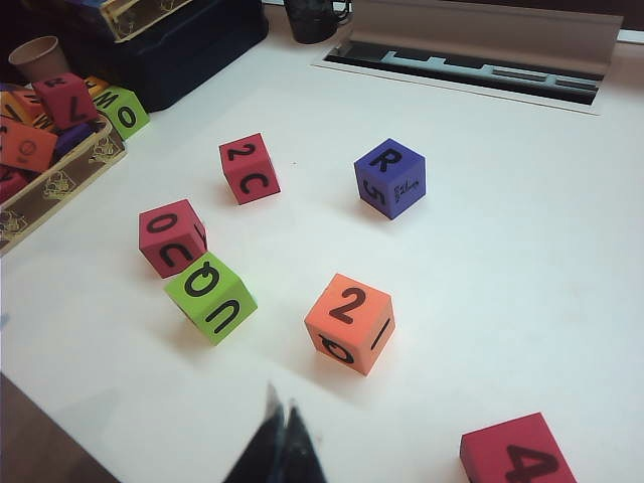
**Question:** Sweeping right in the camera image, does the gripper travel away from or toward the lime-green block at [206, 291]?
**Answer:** away from

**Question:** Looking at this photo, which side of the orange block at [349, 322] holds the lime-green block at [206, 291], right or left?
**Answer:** left

